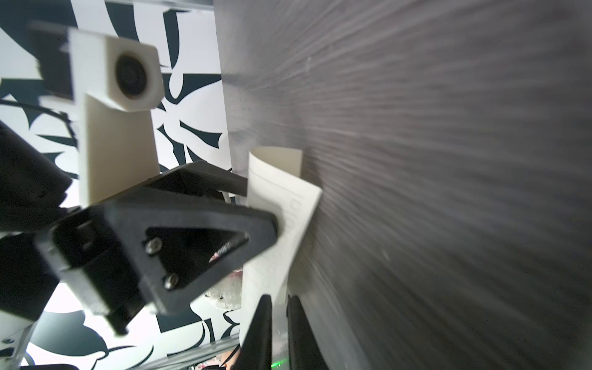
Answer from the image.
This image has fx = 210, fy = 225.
### what depth is the receipt at [282, 205] at
Report lengths in cm. Answer in a sentence.
The receipt at [282, 205] appears at a camera distance of 9.7 centimeters.

### does pixel [359, 248] sit further than 3.6 centimeters away from the lens
Yes.

### what is distance between the receipt at [282, 205] and pixel [75, 241]
Report lengths in cm. Answer in a sentence.
The distance from the receipt at [282, 205] to pixel [75, 241] is 9.9 centimeters.

### Please report the distance between the lens and pixel [293, 212]. Report lengths in cm. Tell me briefly.
The distance from the camera to pixel [293, 212] is 9.5 centimeters.

### If I drew a straight line from pixel [359, 248] to pixel [293, 212], how long would it be, in cm? Tell me briefly.
The straight-line distance between pixel [359, 248] and pixel [293, 212] is 3.4 centimeters.

### How far is pixel [72, 96] located from pixel [83, 220], in cm? Tell me briefly.
The straight-line distance between pixel [72, 96] and pixel [83, 220] is 5.4 centimeters.

### From where this photo was taken, how far away is pixel [103, 48], in cm? Tell me briefly.
Measured from the camera, pixel [103, 48] is 8.9 centimeters away.

### Give me the range from the camera to pixel [133, 90]. Report lengths in cm. Tell me briefly.
The scene depth at pixel [133, 90] is 10.6 centimeters.

